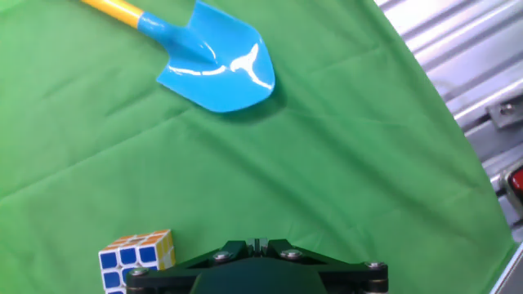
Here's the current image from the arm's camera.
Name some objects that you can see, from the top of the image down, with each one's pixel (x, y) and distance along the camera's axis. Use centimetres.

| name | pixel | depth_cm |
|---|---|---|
| blue toy shovel | [217, 61] | 39.2 |
| rubik's cube | [154, 251] | 34.1 |

